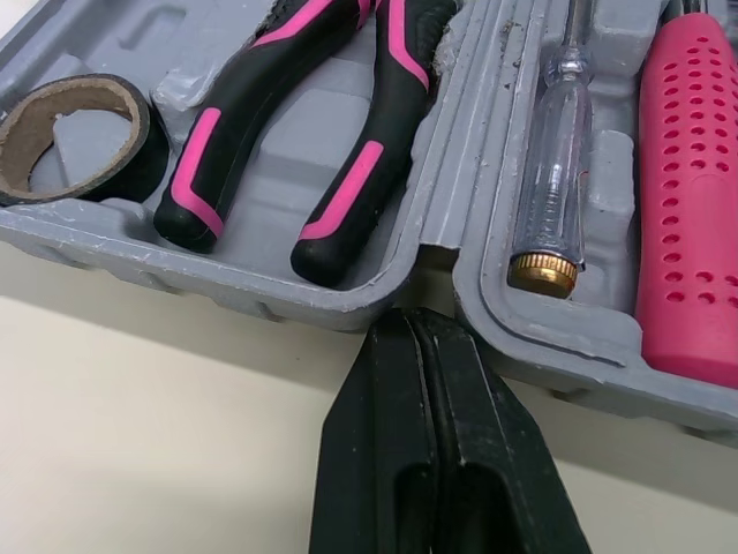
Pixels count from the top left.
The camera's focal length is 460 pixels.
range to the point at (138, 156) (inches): 4.2
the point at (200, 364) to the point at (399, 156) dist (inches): 2.5
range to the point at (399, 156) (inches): 3.9
